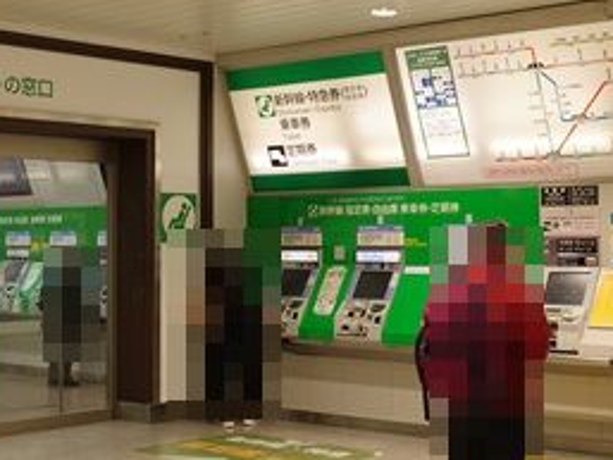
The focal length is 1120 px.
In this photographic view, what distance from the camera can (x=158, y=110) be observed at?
1063 centimetres

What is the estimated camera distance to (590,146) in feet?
29.1

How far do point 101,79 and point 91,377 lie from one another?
284cm

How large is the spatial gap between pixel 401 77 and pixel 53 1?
3111 millimetres

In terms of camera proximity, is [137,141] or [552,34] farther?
[137,141]

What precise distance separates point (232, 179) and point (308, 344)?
202 cm

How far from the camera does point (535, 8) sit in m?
8.92

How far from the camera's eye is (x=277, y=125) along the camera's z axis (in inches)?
432

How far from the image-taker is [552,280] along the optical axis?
29.9 feet

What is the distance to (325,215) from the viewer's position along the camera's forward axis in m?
10.8

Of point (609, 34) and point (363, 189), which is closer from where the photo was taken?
point (609, 34)

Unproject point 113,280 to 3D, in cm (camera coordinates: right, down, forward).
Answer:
(-185, 48, 1063)

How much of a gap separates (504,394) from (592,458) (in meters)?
3.87

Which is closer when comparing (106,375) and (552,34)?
(552,34)

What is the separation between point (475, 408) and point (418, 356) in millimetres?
533

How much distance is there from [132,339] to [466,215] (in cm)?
336

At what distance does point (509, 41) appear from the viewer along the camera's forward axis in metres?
9.13

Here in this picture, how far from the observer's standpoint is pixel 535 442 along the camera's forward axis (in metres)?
5.33

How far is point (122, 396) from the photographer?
1066 centimetres

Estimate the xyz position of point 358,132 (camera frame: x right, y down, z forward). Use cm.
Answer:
(49, -91, 1035)

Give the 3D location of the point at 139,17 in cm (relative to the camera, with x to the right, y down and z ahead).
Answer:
(-142, -181, 942)
